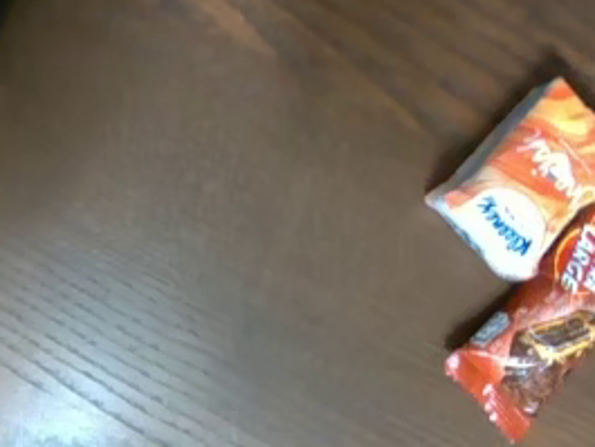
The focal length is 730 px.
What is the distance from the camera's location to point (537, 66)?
34.1 centimetres

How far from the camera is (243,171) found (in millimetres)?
333

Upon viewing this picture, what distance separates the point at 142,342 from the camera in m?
0.331

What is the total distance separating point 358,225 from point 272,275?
0.045 meters

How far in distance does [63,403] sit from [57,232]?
0.079 m

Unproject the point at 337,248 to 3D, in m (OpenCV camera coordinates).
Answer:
(0.018, 0.012, 0.337)

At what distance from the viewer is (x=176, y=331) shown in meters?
0.332

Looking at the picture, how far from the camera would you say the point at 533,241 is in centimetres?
30.8

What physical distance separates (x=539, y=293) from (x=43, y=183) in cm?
22.7

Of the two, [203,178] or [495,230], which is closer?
[495,230]

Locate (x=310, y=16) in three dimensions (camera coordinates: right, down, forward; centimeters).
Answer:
(0.5, -9.3, 33.3)

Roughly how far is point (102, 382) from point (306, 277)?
0.106 meters

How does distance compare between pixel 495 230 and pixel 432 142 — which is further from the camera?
pixel 432 142

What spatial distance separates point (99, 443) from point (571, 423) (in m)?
0.221

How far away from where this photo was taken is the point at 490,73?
340 mm

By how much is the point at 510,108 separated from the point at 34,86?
217 millimetres

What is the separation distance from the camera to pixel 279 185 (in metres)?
0.334

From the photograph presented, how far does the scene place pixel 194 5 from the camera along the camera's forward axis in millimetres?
329

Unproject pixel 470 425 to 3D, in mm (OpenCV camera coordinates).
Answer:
(80, 94, 344)

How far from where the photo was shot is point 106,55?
32.6cm
